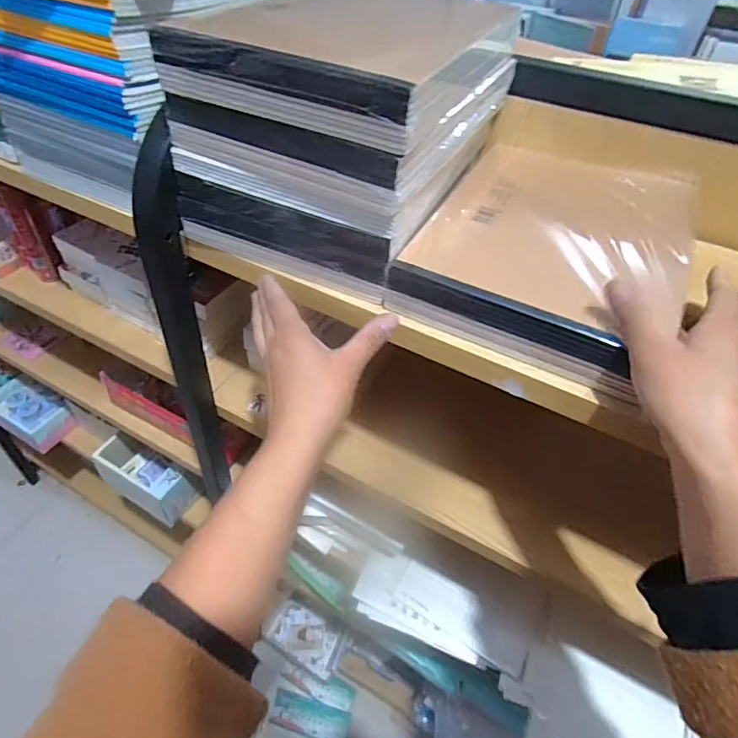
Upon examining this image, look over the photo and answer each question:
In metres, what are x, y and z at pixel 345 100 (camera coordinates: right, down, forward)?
(-0.015, -0.173, 0.314)

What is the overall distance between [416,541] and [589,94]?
0.599 m

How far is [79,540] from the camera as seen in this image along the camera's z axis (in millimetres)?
1358

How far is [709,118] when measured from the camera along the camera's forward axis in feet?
1.525

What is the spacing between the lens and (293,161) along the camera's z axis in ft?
1.202

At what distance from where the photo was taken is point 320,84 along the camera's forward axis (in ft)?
1.036

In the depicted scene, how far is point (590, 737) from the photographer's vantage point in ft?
2.050

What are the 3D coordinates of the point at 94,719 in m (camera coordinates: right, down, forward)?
(-0.136, 0.172, 0.245)

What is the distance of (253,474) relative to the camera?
33.0 centimetres

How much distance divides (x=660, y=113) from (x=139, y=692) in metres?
0.612

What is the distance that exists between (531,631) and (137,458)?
31.69 inches

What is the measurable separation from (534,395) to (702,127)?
0.314 metres

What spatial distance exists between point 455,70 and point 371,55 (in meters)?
0.207

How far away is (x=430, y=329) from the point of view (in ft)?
1.332

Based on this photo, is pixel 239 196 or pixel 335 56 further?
pixel 335 56

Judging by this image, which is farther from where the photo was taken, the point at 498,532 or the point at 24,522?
the point at 24,522

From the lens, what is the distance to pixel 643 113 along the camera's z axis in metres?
0.488

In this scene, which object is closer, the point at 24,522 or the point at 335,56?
the point at 335,56

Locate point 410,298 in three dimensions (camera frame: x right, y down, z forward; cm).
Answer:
(3.3, -5.7, 40.5)

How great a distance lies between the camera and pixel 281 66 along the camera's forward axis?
321 mm

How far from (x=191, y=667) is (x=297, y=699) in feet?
3.566

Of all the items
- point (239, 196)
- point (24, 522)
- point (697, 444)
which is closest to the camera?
point (697, 444)

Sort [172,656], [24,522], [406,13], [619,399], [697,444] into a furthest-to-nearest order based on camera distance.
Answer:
[24,522] → [406,13] → [619,399] → [697,444] → [172,656]
